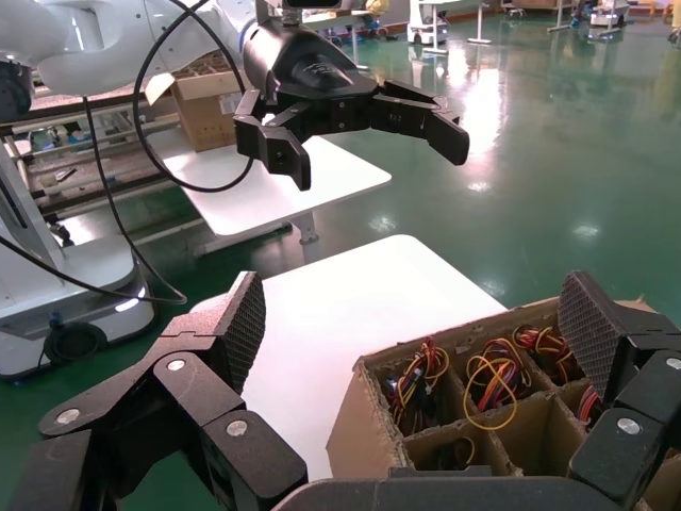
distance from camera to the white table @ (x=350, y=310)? about 3.1 ft
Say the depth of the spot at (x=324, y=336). about 2.9 ft
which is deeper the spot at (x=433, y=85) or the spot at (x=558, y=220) the spot at (x=433, y=85)
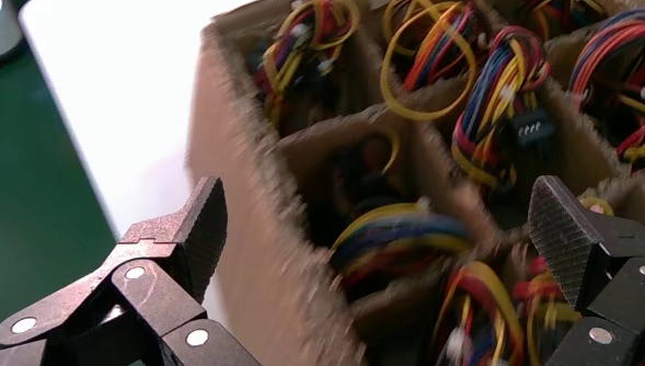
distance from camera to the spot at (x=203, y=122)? about 1.0 ft
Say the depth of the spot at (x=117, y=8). about 2.3 ft
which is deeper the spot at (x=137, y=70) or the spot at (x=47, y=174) the spot at (x=47, y=174)
